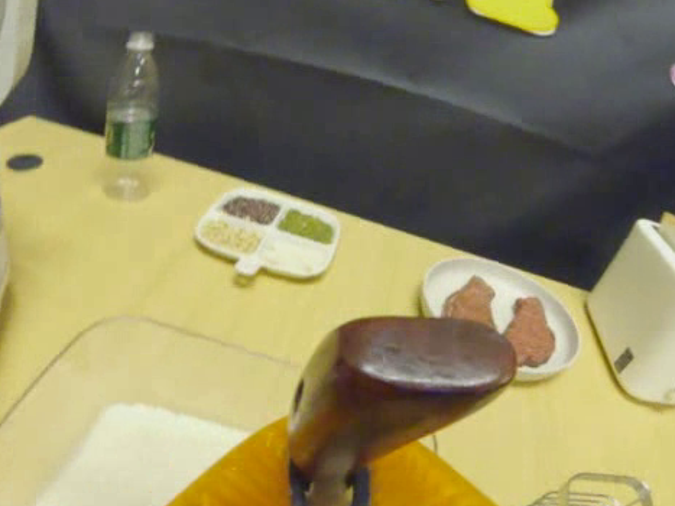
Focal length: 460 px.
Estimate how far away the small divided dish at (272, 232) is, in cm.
55.8
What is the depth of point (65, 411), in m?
0.28
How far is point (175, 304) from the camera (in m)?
0.42
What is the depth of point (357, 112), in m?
0.70
